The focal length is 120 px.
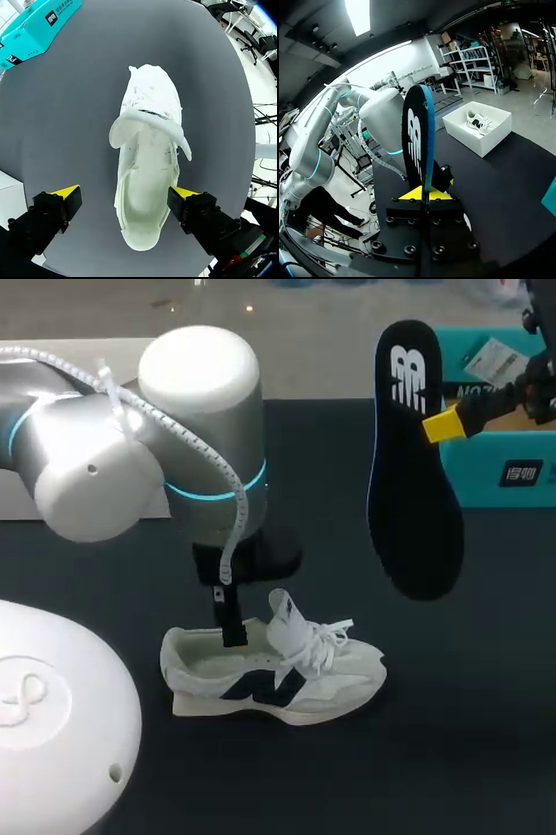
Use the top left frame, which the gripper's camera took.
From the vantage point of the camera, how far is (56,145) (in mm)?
219

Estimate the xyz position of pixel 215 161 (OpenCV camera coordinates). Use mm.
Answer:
(180, 51, 239)

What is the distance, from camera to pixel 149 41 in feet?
0.816

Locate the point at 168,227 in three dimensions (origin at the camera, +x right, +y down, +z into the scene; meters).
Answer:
(0.078, 0.206, 0.224)

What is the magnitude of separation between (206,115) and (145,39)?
9.73 inches

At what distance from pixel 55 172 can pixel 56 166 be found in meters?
0.014

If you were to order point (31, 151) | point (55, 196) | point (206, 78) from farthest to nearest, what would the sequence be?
point (206, 78)
point (31, 151)
point (55, 196)

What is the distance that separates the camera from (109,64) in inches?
9.34

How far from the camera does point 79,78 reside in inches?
9.10

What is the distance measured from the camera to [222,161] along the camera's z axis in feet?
0.788

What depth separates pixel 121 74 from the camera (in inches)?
9.33

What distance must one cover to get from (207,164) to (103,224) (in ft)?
0.868

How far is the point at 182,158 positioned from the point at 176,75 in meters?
0.184

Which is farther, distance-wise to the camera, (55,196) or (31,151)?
(31,151)

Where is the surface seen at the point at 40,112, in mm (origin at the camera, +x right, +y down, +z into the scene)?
(-234, -67, 220)

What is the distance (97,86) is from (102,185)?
0.205 meters

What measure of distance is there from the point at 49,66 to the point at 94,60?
14.1 centimetres

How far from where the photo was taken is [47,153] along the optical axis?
216 millimetres

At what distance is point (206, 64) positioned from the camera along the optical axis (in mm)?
254

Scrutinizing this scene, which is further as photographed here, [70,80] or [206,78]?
[206,78]

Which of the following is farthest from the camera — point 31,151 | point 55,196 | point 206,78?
point 206,78

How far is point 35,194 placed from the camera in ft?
0.674
